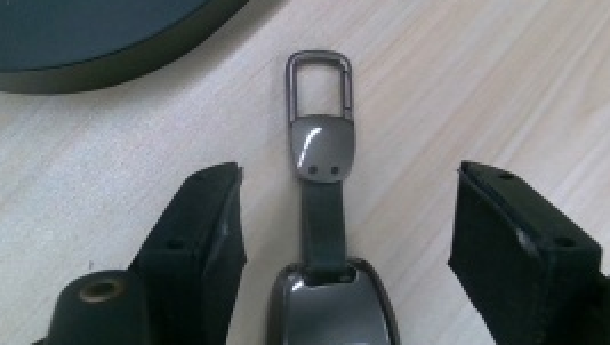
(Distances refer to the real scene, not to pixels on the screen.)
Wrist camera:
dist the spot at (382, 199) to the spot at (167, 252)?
approx. 4.0 inches
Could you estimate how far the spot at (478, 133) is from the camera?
approx. 6.7 inches
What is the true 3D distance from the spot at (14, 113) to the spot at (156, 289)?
approx. 4.1 inches
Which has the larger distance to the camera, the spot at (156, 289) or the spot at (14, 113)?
the spot at (14, 113)
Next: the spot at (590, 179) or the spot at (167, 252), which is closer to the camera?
the spot at (167, 252)
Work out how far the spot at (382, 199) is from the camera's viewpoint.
approx. 6.4 inches
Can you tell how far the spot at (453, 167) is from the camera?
approx. 6.6 inches
